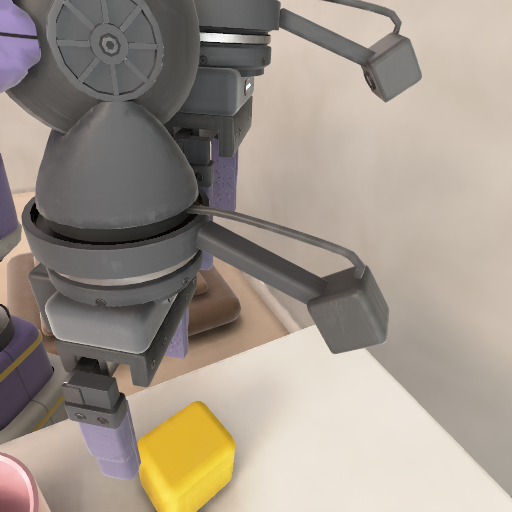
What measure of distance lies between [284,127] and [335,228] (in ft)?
1.502

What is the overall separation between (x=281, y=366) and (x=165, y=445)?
165 millimetres

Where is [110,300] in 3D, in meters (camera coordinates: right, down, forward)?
(-0.053, 0.016, 0.130)

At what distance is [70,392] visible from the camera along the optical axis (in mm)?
139

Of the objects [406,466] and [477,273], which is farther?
[477,273]

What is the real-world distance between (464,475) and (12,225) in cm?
60.8

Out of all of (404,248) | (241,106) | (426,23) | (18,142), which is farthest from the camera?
(18,142)

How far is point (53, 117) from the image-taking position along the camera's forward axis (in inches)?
4.03

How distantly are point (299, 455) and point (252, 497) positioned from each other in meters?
0.053

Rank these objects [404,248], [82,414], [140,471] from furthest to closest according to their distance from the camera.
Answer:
[404,248] > [140,471] > [82,414]

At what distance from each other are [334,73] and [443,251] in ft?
2.073

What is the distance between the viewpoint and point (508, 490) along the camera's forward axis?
0.906 m

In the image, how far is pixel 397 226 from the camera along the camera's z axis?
1028 millimetres

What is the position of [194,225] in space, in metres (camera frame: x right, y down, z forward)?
(-0.023, -0.011, 0.132)

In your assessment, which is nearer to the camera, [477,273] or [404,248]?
[477,273]

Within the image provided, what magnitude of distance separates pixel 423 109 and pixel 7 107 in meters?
2.504

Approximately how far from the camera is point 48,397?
64.3 centimetres

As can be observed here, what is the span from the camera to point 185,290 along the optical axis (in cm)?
18.3

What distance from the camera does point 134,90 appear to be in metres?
0.096

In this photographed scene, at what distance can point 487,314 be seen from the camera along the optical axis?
85.4cm

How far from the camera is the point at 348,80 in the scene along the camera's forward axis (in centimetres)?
106.7

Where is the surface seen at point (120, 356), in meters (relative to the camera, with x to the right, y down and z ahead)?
(-0.054, 0.040, 0.142)

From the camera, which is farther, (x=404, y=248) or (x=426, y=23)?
(x=404, y=248)
